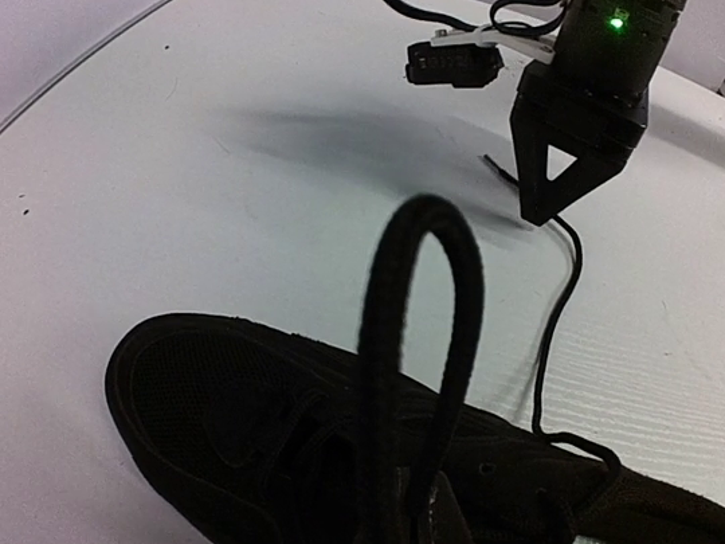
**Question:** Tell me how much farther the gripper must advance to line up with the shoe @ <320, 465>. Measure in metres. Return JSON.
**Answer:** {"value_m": 0.021}

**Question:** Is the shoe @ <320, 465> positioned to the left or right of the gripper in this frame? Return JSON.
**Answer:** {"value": "left"}

